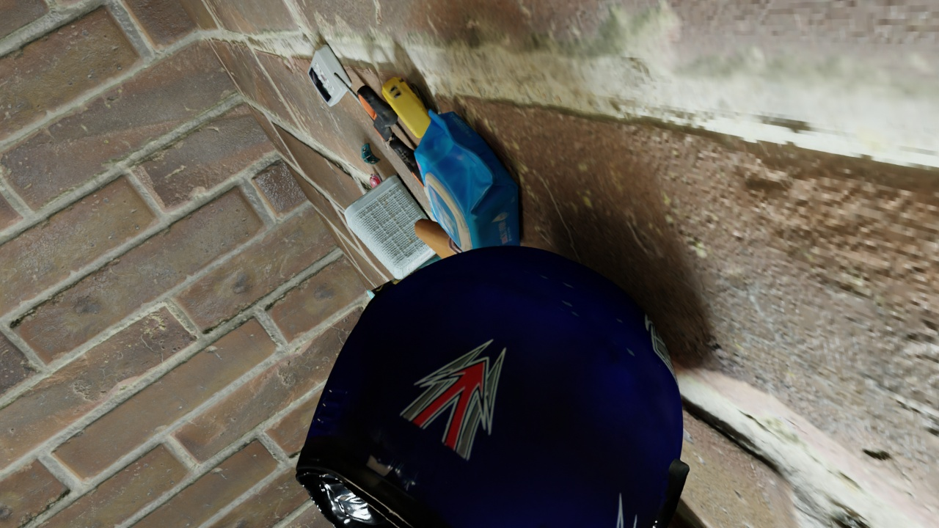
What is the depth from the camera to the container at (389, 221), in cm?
93.9
